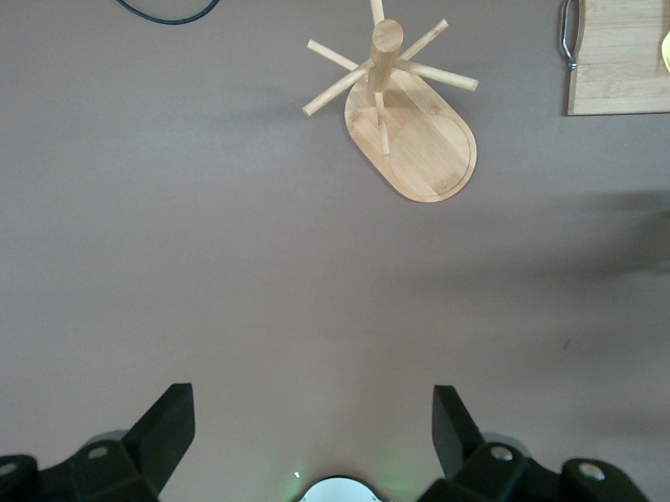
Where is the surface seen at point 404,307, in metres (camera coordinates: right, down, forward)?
(0.107, 0.085, 0.659)

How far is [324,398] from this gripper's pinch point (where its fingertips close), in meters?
0.566

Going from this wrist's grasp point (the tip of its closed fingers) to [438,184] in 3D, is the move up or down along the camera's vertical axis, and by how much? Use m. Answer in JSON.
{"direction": "up", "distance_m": 0.168}

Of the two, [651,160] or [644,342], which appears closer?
[651,160]

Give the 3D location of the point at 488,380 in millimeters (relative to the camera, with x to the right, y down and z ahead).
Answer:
(252, 210, 679)

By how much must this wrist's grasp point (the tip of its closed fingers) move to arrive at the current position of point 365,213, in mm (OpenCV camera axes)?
(53, -127, 466)

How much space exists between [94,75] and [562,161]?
714 millimetres

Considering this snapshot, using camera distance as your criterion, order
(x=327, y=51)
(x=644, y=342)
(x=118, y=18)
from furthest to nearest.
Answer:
(x=644, y=342) > (x=118, y=18) > (x=327, y=51)

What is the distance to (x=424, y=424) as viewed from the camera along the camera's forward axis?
2.298ft

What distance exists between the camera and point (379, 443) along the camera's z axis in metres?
0.712

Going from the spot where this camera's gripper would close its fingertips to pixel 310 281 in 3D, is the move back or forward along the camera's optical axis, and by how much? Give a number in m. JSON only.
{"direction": "forward", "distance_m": 0.492}

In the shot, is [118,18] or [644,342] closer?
[118,18]

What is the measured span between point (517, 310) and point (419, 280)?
16.7 cm

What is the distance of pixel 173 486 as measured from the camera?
2.460ft

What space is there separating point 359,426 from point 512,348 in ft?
0.956

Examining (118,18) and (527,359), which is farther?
(527,359)

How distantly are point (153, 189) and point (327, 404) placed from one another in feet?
1.498

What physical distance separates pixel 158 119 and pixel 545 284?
0.655m

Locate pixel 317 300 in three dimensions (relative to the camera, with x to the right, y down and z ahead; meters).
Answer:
(-0.033, 0.074, 0.663)

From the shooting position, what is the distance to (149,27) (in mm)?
589

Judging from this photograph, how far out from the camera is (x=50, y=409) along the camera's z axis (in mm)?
726

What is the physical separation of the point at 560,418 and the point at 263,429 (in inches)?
20.23

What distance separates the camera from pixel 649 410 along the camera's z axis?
2.218 ft

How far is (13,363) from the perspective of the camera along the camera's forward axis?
27.94 inches

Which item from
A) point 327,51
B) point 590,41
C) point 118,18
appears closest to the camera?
point 327,51

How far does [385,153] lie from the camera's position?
0.559 metres

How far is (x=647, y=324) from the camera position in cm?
64.7
